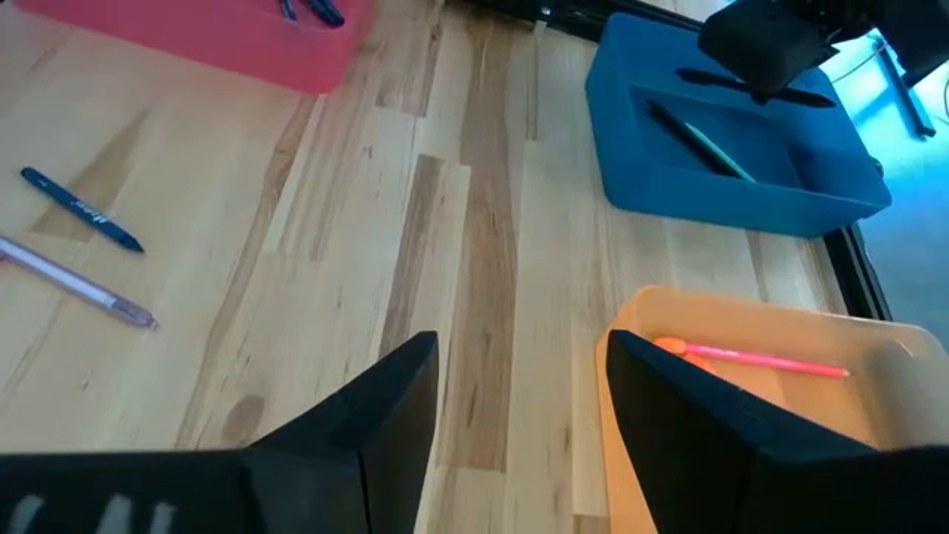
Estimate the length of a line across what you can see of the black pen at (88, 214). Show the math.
True span ≈ 9.0 cm
Edges: (22, 169), (142, 251)
Span in the image = √((142 − 22)² + (251 − 169)²) = 145 px
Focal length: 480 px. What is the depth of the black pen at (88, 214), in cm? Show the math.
Distance = focal length × true span ÷ span in the image = 480 × 9.0 ÷ 145 = 29.8 cm
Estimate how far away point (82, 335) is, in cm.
26.1
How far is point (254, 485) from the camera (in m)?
0.036
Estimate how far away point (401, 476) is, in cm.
7.5
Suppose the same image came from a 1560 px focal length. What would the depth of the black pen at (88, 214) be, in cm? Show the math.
Distance = focal length × true span ÷ span in the image = 1560 × 9.0 ÷ 145 = 96.8 cm
